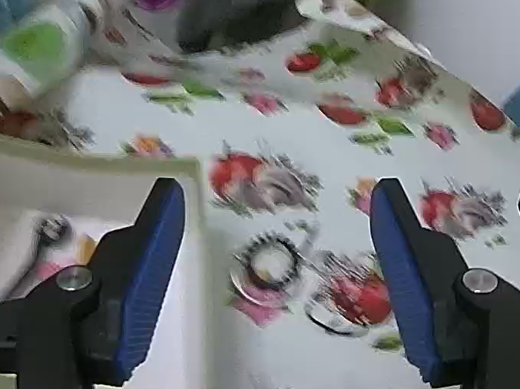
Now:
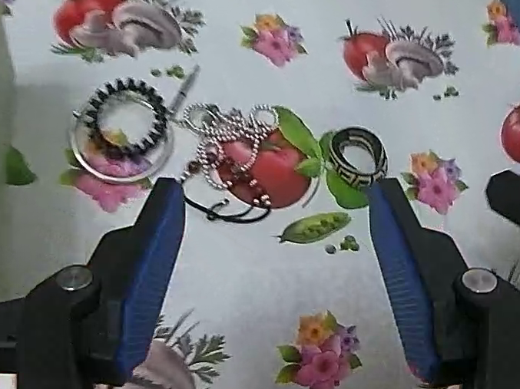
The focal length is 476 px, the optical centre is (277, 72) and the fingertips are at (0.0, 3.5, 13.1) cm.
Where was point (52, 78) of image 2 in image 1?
[213, 226]
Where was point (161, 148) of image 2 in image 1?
[295, 283]
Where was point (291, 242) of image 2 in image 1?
[381, 349]
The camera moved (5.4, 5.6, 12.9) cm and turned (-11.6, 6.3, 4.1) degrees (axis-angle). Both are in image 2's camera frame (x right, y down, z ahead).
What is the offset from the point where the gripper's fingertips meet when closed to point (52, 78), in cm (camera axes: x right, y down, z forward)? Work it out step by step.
Match in image 1: (213, 226)
Lens distortion: too large to triangulate
Depth by eye ≈ 29.7 cm
Right of the camera ≈ -15.3 cm
Down from the camera ≈ 0.4 cm
Offset = (right, down, depth) − fingertips = (-15.3, 0.4, 29.7) − (0.0, 3.5, 13.1) = (-15.3, -3.1, 16.6) cm
Would closing now pinch that exact spot? no
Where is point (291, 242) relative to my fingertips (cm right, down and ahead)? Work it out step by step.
Match in image 1: (381, 349)
Lens distortion: too large to triangulate
Depth by eye ≈ 28.5 cm
Right of the camera ≈ 0.9 cm
Down from the camera ≈ 10.7 cm
Offset = (right, down, depth) − fingertips = (0.9, 10.7, 28.5) − (0.0, 3.5, 13.1) = (0.9, 7.2, 15.4) cm
Would closing now pinch that exact spot? no
